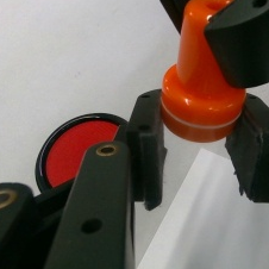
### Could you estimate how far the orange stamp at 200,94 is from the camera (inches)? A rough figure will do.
3 in

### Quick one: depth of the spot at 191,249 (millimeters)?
142 mm

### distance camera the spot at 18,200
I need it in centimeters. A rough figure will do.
6 cm

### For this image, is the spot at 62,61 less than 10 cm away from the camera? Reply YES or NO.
NO

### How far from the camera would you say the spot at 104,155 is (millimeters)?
78 mm

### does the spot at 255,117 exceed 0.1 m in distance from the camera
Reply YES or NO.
NO

